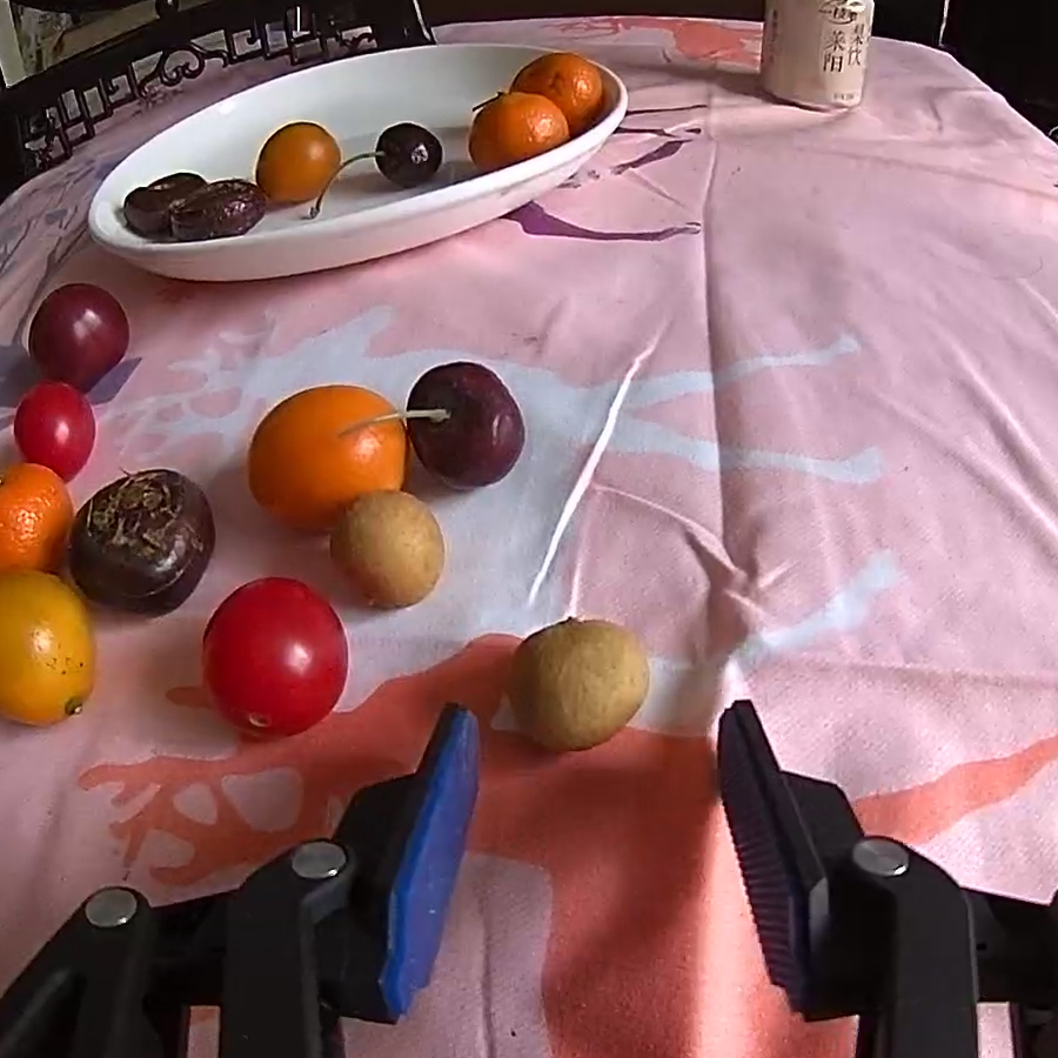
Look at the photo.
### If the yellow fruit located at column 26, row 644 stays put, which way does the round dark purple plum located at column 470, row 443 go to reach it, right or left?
left

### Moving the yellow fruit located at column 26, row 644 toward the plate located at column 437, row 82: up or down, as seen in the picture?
up

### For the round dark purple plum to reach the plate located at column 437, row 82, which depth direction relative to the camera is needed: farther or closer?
farther

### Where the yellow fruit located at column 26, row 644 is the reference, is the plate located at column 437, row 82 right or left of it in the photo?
right

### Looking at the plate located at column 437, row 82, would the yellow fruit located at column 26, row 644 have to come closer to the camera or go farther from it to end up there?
farther

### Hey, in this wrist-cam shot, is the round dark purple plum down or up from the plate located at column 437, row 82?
down

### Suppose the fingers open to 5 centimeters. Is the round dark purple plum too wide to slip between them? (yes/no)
no

